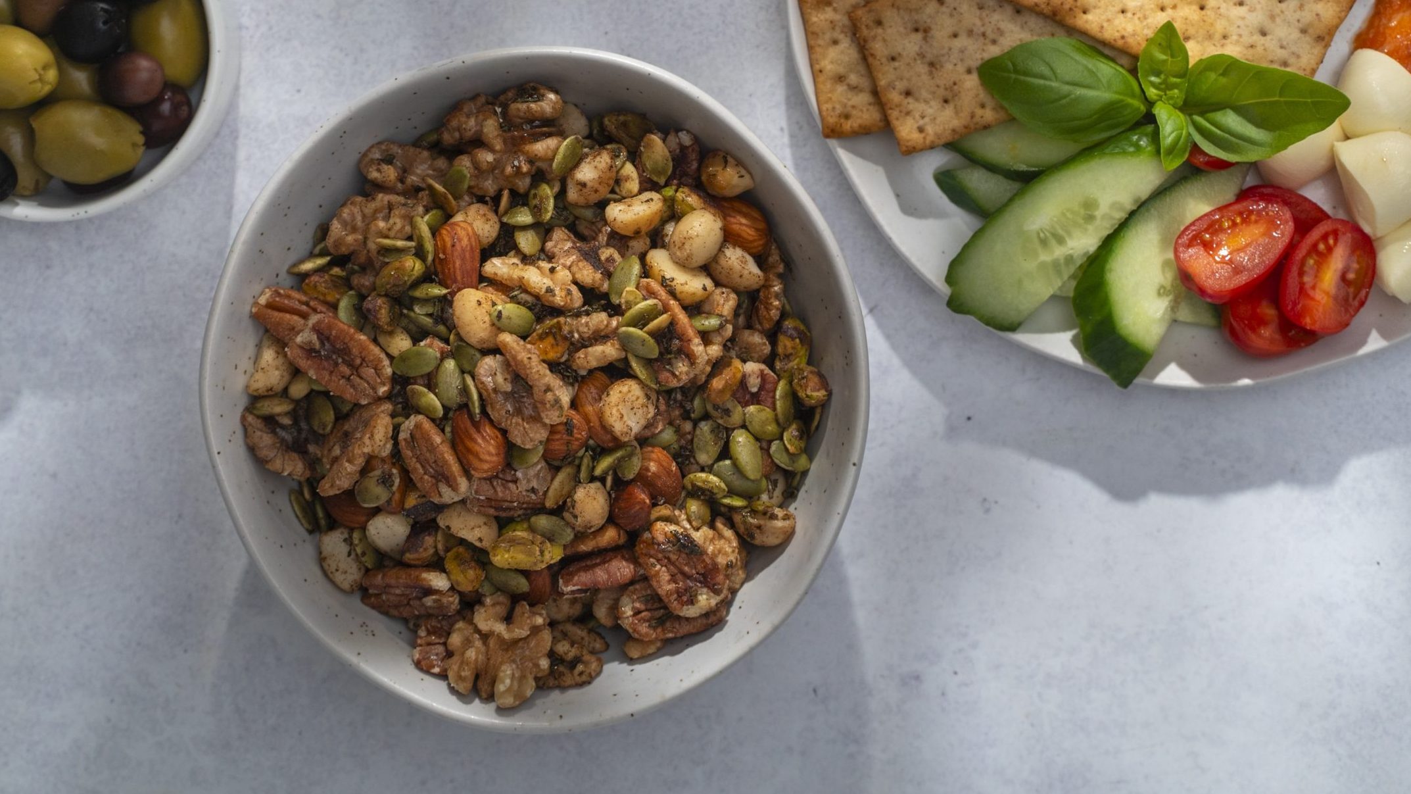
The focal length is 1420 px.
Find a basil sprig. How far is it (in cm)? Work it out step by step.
Position in the image: (1160, 92)
Opposite edges: (980, 78), (1340, 115)
Apparent span = √((1340 - 980)² + (115 - 78)²) = 362 px
Actual span ≈ 9.7 cm
Distance from the camera = focal length · actual span / apparent span = 1420 · 9.7 / 362 = 38.0 cm
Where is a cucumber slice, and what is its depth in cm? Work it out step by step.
Position in the image: (1143, 273)
Opposite edges: (1093, 360), (1202, 171)
Apparent span = √((1202 - 1093)² + (360 - 171)²) = 218 px
Actual span ≈ 6.1 cm
Distance from the camera = focal length · actual span / apparent span = 1420 · 6.1 / 218 = 39.7 cm
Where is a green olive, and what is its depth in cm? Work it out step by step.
Position in the image: (85, 140)
Opposite edges: (34, 135), (141, 148)
Apparent span = √((141 - 34)² + (148 - 135)²) = 108 px
Actual span ≈ 2.8 cm
Distance from the camera = focal length · actual span / apparent span = 1420 · 2.8 / 108 = 36.8 cm
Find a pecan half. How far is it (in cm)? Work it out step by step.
Position in the image: (659, 618)
Opposite edges: (619, 609), (724, 619)
Apparent span = √((724 - 619)² + (619 - 609)²) = 105 px
Actual span ≈ 2.7 cm
Distance from the camera = focal length · actual span / apparent span = 1420 · 2.7 / 105 = 36.5 cm
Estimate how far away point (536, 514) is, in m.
0.362
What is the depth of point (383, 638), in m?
0.365
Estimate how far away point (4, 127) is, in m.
0.372
